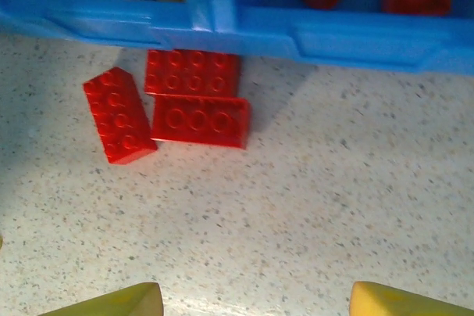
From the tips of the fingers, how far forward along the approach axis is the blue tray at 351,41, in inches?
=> The approach-axis offset between the TCP and the blue tray at 351,41 is 4.1 in.
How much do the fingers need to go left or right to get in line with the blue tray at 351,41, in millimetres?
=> The left/right gap between the gripper fingers and the blue tray at 351,41 measures 49 mm right.
